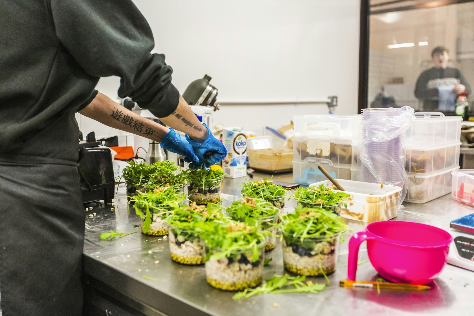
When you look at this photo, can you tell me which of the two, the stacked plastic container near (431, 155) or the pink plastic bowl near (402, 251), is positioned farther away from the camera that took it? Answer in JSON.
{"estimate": "stacked plastic container"}
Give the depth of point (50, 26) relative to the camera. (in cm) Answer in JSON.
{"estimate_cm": 110.9}
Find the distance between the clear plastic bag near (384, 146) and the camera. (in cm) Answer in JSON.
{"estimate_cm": 154.6}
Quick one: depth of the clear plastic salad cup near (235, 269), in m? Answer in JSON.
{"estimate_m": 0.954}
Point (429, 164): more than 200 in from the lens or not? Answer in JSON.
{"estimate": false}
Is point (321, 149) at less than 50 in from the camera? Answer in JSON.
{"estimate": false}
